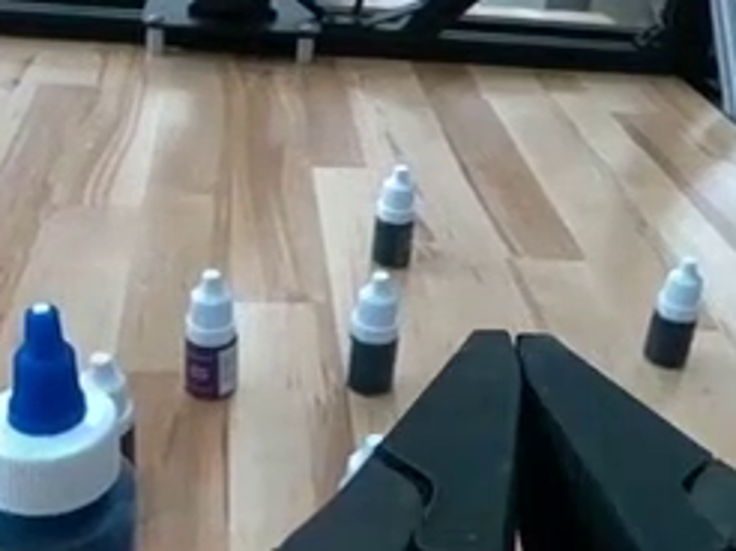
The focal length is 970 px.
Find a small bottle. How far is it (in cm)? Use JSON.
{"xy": [207, 315], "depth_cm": 34.8}
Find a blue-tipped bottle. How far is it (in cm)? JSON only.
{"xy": [49, 495], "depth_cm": 19.1}
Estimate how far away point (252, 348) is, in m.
0.392
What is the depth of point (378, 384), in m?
0.371
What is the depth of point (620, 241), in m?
0.517
